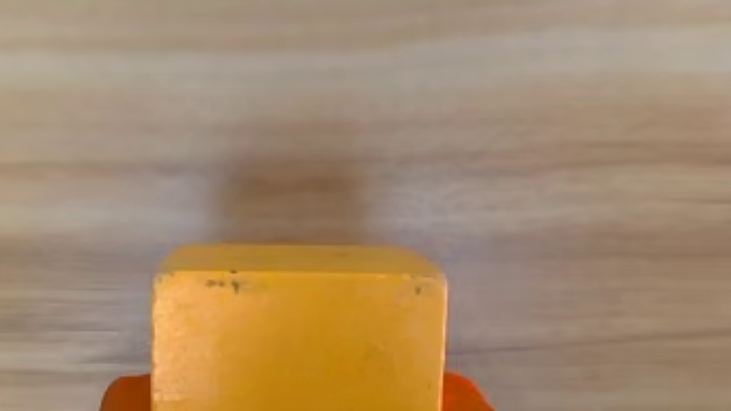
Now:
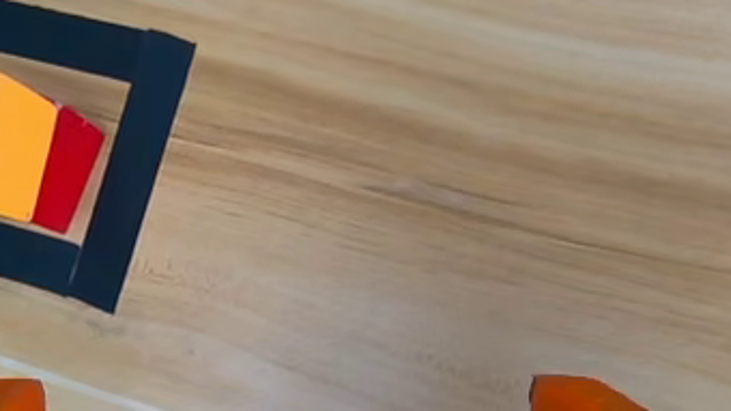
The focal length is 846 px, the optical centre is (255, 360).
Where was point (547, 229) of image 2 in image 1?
hidden
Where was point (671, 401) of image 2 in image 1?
out of view
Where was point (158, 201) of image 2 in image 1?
out of view
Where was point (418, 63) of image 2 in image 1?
[100, 152]
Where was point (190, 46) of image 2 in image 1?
out of view
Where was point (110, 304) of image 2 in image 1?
out of view
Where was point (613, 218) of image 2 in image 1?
[458, 308]
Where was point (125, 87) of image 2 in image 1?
out of view
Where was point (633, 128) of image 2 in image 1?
[452, 168]
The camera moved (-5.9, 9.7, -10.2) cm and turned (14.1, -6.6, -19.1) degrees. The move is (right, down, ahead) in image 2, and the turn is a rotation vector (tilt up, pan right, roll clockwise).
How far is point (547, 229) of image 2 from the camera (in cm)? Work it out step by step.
Match in image 1: hidden, so can't triangulate
Estimated depth ≈ 27.9 cm
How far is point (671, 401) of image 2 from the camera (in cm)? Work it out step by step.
Match in image 1: out of view, so can't triangulate
Estimated depth ≈ 27.1 cm
